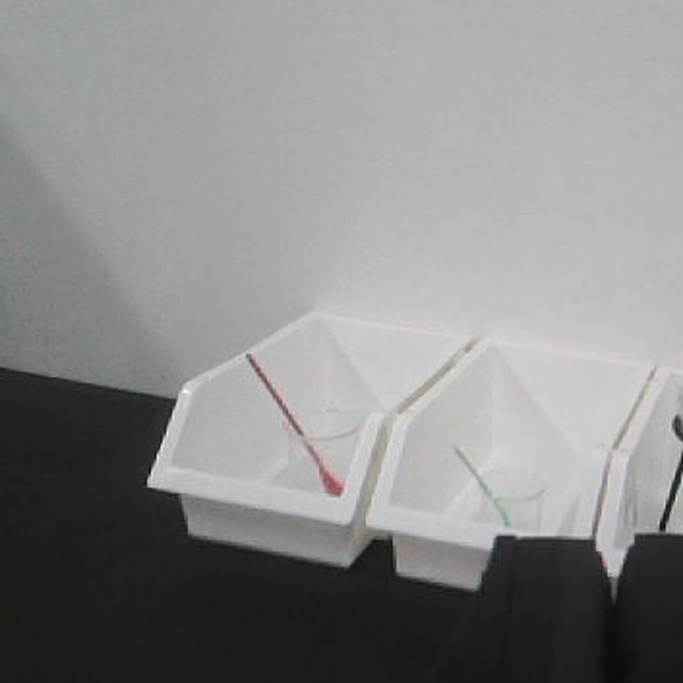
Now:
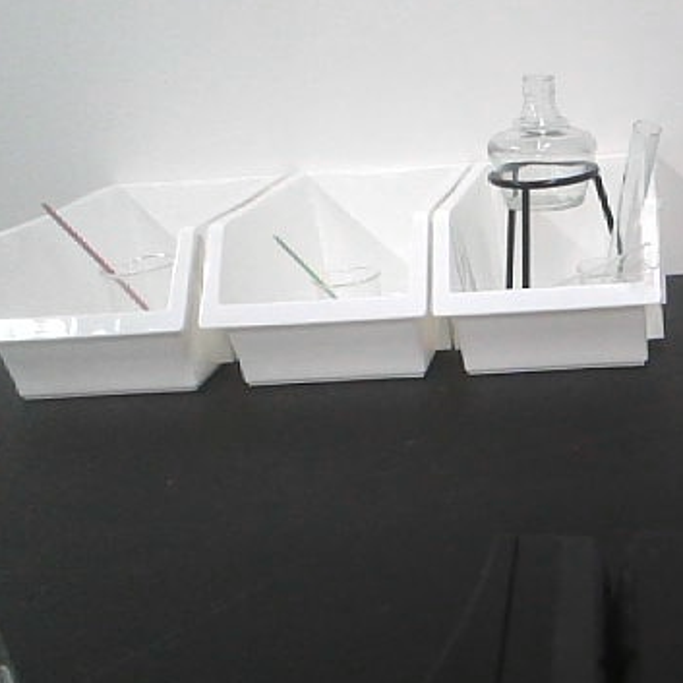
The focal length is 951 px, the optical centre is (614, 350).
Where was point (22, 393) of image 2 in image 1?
[189, 530]
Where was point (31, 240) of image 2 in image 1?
[228, 388]
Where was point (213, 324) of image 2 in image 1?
[380, 524]
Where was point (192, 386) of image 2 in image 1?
[345, 564]
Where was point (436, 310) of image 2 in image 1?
hidden
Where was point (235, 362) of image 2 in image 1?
[389, 543]
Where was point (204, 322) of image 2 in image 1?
[371, 520]
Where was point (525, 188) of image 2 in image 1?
out of view
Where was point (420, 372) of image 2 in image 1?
hidden
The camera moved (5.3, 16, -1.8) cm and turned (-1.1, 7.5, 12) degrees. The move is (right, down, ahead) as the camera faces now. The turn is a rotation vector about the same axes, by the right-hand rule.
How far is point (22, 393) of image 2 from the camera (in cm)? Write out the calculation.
Same point in image 1: (189, 530)
Lens distortion: small
Corrected for the turn = (189, 530) rotated by (1.1, -7.5, -12) degrees = (82, 626)
Shift in y = 626 − 393 = 233 px
Pixels from centre = 626 − 350 = 276 px
Depth = (focal length × move down − pixels from centre × move ahead) / shift = (951 × 16 − 276 × (-1.8)) / 233 = (15216 − (-496.8)) / 233 = 15712.8 / 233 = 67.4 cm
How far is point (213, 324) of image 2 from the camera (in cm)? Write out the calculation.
Same point in image 1: (380, 524)
Lens distortion: small
Corrected for the turn = (380, 524) rotated by (1.1, -7.5, -12) degrees = (287, 571)
Shift in y = 571 − 324 = 247 px
Pixels from centre = 571 − 350 = 221 px
Depth = (focal length × move down − pixels from centre × move ahead) / shift = (951 × 16 − 221 × (-1.8)) / 247 = (15216 − (-397.8)) / 247 = 15613.8 / 247 = 63.2 cm
